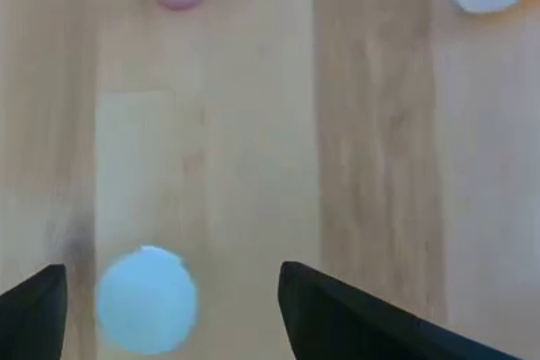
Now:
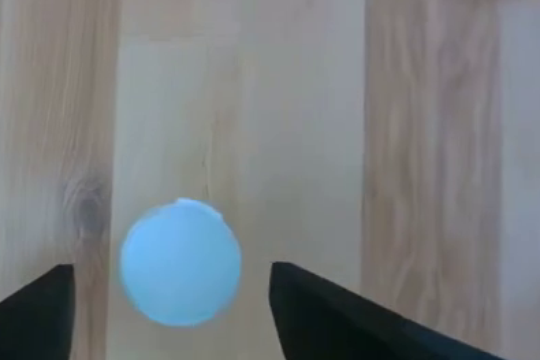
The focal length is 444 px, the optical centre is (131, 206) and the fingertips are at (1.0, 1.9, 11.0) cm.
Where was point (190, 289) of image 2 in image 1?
[155, 325]
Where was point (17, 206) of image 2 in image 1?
[11, 245]
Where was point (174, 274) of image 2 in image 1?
[141, 313]
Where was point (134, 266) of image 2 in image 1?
[108, 306]
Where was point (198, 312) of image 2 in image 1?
[168, 343]
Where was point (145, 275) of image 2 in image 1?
[121, 312]
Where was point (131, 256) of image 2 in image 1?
[105, 298]
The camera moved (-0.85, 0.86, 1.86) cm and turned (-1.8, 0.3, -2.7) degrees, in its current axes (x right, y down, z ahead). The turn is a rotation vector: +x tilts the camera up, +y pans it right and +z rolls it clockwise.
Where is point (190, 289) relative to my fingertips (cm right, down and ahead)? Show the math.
In image 1: (155, 325)
Lens distortion: small
Corrected for the turn = (155, 325) rotated by (1.8, -0.3, 2.7) degrees = (147, 311)
Disparity in x = 147 − 190 = -43 px
Pixels from centre = 147 − 131 = 16 px
Depth = (focal length × move right − pixels from centre × move ahead) ÷ disparity = (444 × (-0.85) − 16 × 1.86) ÷ (-43) = (-377.4 − 29.76) ÷ (-43) = -407.16 ÷ (-43) = 9.5 cm
Right of the camera = (x − centre x) × depth ÷ focal length = (190 − 131) × 9.5 ÷ 444 = 1.3 cm
Down from the camera = (y − centre y) × depth ÷ focal length = (289 − 206) × 9.5 ÷ 444 = 1.8 cm
From the fingertips = (right, down, depth) − fingertips = (1.3, 1.8, 9.5) − (1.0, 1.9, 11.0) = (0.3, -0.1, -1.5) cm
Between the fingers? yes
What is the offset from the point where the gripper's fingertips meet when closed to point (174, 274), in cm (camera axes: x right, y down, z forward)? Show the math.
In image 1: (141, 313)
Lens distortion: small
Corrected for the turn = (141, 313) rotated by (1.8, -0.3, 2.7) degrees = (134, 299)
Disparity in x = 134 − 174 = -40 px
Pixels from centre = 134 − 131 = 3 px
Depth = (focal length × move right − pixels from centre × move ahead) ÷ disparity = (444 × (-0.85) − 3 × 1.86) ÷ (-40) = (-377.4 − 5.58) ÷ (-40) = -382.98 ÷ (-40) = 9.6 cm
Right of the camera = (x − centre x) × depth ÷ focal length = (174 − 131) × 9.6 ÷ 444 = 0.9 cm
Down from the camera = (y − centre y) × depth ÷ focal length = (274 − 206) × 9.6 ÷ 444 = 1.5 cm
From the fingertips = (right, down, depth) − fingertips = (0.9, 1.5, 9.6) − (1.0, 1.9, 11.0) = (-0.1, -0.4, -1.4) cm
Between the fingers? yes
